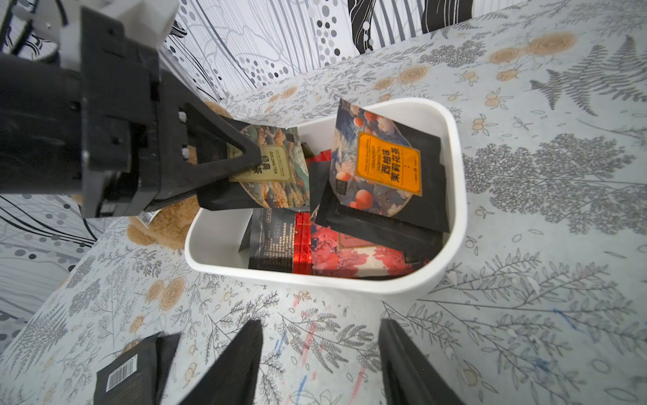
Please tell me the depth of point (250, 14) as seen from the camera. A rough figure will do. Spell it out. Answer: Nineteen inches.
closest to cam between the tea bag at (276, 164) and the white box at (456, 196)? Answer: The white box.
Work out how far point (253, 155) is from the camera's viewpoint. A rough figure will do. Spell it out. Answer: Seven inches.
